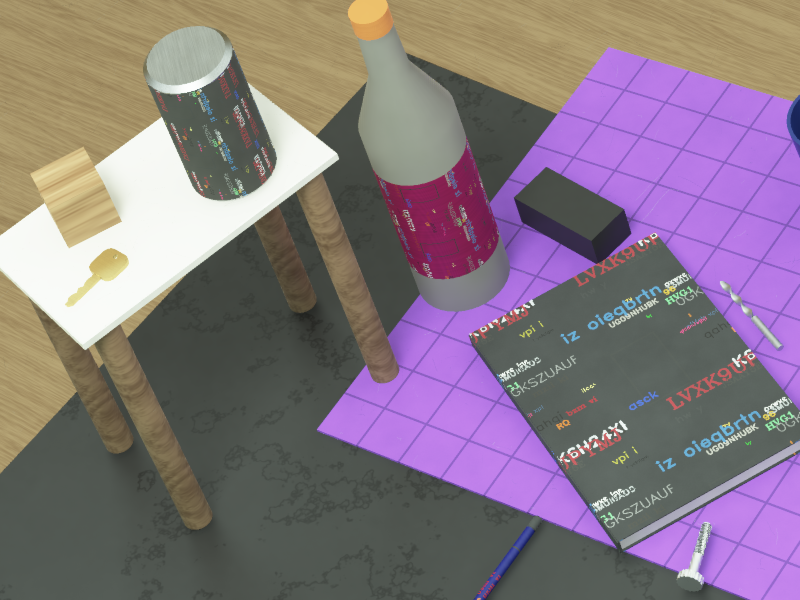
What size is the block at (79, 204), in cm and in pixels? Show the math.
Real size ~ 6.0 cm
Edge pixels: (58, 160), (94, 234)
Size in the image = sqrt((94 - 58)**2 + (234 - 160)**2) = 82 px
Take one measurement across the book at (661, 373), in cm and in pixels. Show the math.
Real size ~ 17.2 cm
Edge pixels: (550, 453), (730, 325)
Size in the image = sqrt((730 - 550)**2 + (453 - 325)**2) = 221 px
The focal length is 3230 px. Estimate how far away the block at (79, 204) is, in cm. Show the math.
Depth = focal length * real size / size in the image = 3230 * 6.0 / 82 = 236.3 cm
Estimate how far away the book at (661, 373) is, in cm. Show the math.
Depth = focal length * real size / size in the image = 3230 * 17.2 / 221 = 251.4 cm
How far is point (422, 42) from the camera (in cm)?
378.9
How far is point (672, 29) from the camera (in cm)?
369.8
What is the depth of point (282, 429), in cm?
252.3
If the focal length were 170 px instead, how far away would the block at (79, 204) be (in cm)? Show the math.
Depth = focal length * real size / size in the image = 170 * 6.0 / 82 = 12.4 cm
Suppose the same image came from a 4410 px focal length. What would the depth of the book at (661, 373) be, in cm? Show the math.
Depth = focal length * real size / size in the image = 4410 * 17.2 / 221 = 343.2 cm
